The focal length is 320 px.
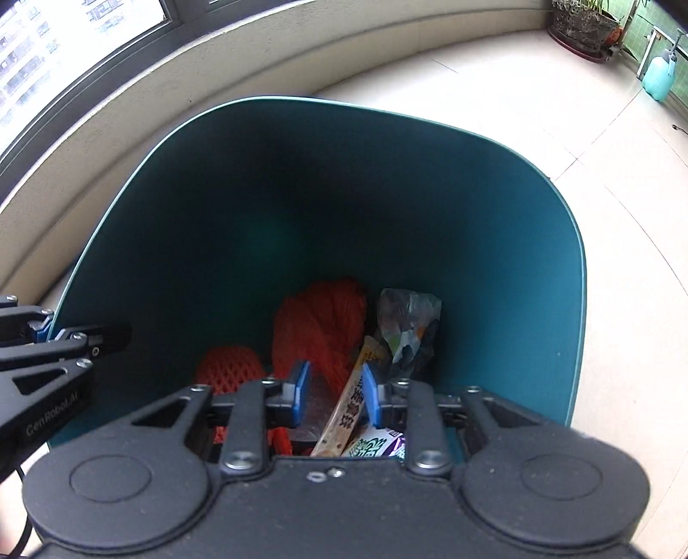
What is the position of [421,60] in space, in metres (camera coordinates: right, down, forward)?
(0.228, -0.655, 0.666)

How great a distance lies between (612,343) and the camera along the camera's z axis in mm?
381

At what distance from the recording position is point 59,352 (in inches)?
6.35

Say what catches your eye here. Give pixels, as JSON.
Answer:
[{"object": "long snack wrapper", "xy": [351, 406]}, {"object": "teal bin", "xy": [538, 241]}, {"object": "orange netting", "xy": [320, 327]}]

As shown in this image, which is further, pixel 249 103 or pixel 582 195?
pixel 582 195

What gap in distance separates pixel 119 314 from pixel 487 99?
0.828 m

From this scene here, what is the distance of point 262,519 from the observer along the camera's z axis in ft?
0.148

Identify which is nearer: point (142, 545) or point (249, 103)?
point (142, 545)

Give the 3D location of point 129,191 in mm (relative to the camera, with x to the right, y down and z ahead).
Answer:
(-157, -87, 199)

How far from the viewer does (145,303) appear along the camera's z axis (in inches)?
9.89

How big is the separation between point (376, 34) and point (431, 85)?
203 mm

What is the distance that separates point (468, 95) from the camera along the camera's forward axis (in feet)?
1.988

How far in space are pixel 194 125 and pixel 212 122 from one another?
0.048 feet

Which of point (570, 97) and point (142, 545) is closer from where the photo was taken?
point (142, 545)

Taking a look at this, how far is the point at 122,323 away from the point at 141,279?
41mm

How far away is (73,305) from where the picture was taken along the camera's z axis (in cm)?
19.4

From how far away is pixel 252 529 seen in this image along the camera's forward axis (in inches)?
1.68

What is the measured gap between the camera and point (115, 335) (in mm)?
210
